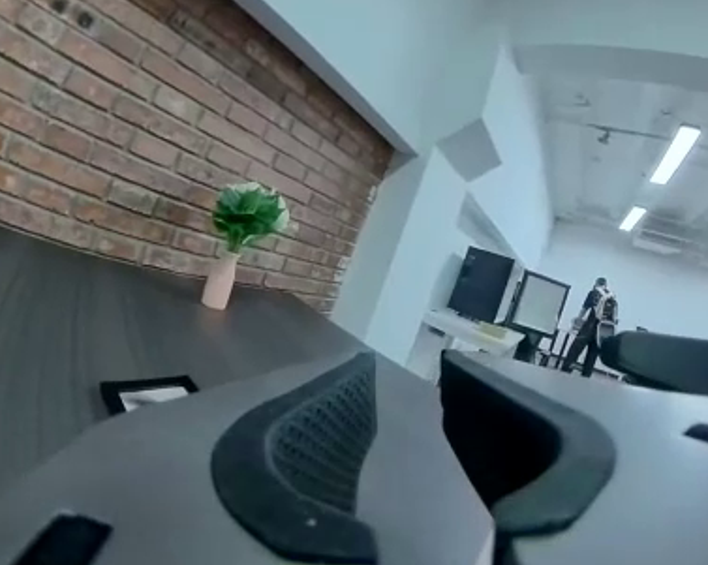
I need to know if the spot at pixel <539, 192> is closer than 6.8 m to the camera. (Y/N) Y
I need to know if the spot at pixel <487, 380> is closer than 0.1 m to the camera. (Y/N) Y
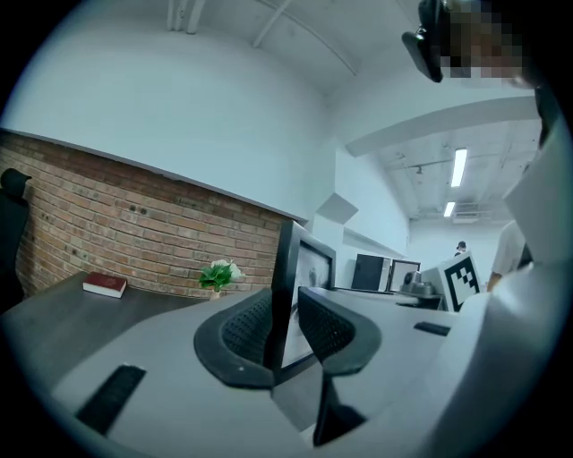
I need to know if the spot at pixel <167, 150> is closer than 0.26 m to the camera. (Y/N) N
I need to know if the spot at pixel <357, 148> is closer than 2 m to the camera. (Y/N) Y
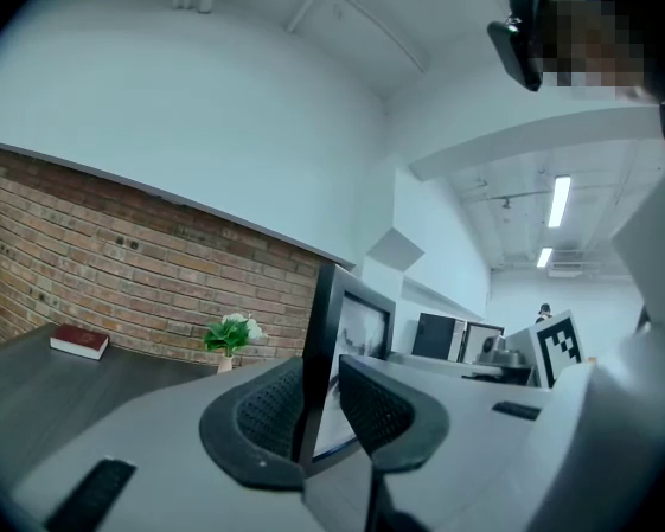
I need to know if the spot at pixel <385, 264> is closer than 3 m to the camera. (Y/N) Y
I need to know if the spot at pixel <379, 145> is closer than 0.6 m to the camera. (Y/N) N
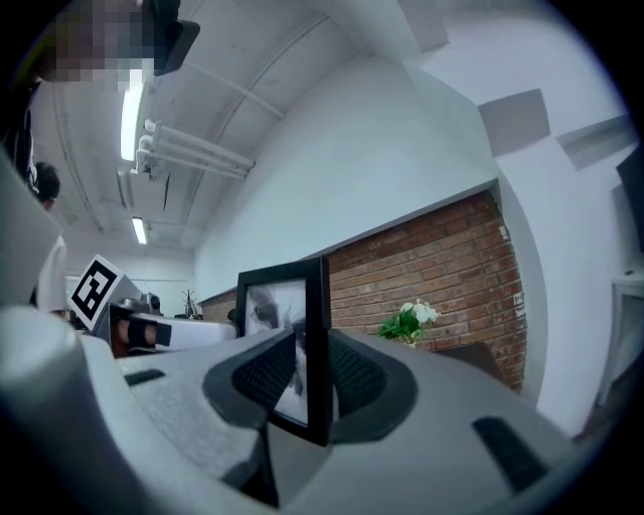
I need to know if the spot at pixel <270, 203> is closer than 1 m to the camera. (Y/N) N
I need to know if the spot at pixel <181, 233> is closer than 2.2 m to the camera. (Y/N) N
